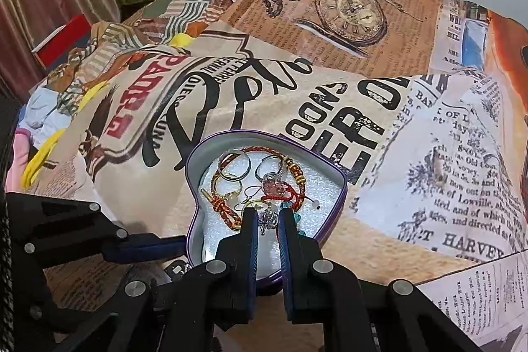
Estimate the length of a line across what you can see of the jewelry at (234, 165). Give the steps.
Actual span ~ 2.2 cm
Endpoints: (232, 181), (237, 149)
Apparent span = sqrt((237 - 232)**2 + (181 - 149)**2) = 32 px
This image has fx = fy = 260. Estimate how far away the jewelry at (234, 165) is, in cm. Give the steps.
Distance = focal length * actual span / apparent span = 260 * 2.2 / 32 = 17.9 cm
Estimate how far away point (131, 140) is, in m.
0.207
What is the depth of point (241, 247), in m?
0.091
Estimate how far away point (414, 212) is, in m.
0.151
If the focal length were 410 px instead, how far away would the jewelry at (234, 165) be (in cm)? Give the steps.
Distance = focal length * actual span / apparent span = 410 * 2.2 / 32 = 28.2 cm
